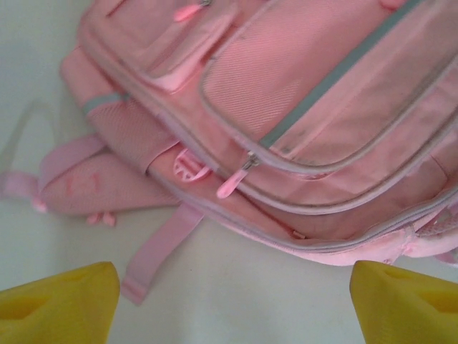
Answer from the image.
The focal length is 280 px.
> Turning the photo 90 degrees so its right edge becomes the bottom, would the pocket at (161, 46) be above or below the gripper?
above
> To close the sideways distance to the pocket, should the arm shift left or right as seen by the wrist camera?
left
